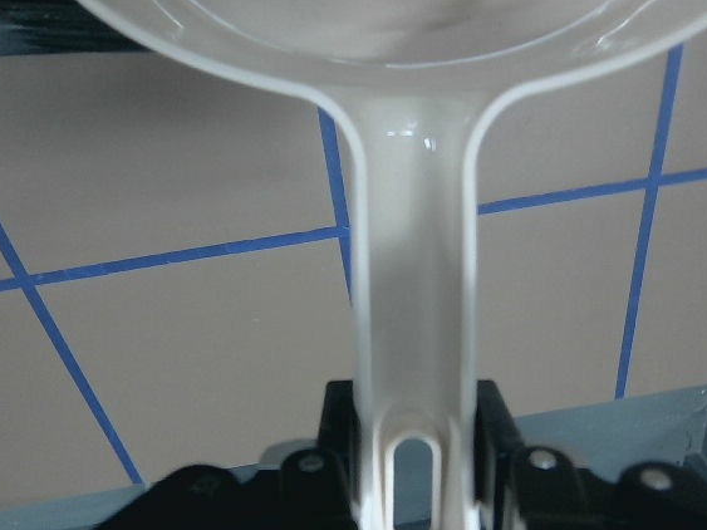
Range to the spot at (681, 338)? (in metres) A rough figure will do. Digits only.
0.53
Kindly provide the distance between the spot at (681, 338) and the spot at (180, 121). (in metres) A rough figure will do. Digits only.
0.46
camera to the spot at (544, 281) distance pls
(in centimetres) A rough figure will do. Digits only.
48
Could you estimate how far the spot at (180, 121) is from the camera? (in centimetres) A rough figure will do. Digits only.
38
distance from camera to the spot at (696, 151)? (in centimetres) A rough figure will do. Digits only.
43
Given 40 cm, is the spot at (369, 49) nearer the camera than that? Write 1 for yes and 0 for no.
1
